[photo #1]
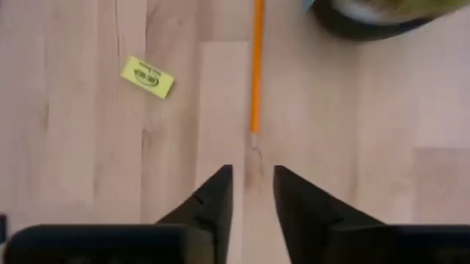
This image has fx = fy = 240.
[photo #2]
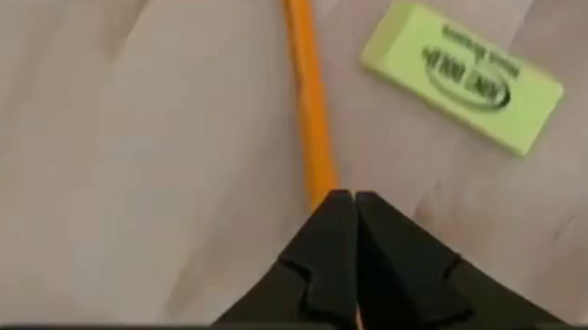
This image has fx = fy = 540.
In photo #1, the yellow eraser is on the left.
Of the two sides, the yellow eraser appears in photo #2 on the right.
